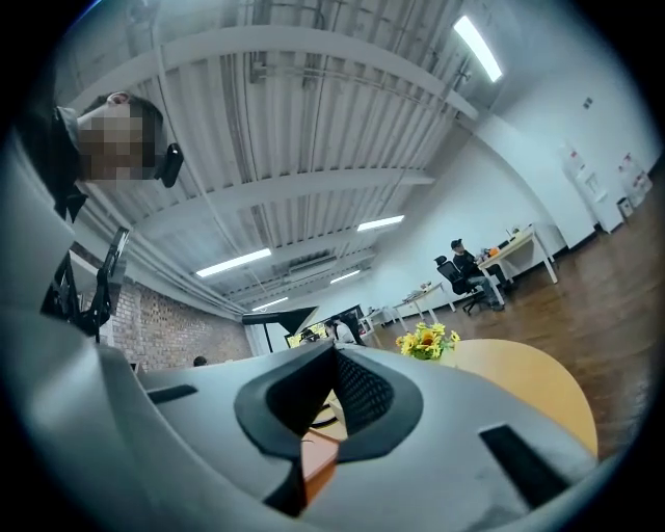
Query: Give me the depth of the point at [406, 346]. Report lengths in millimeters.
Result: 482 mm
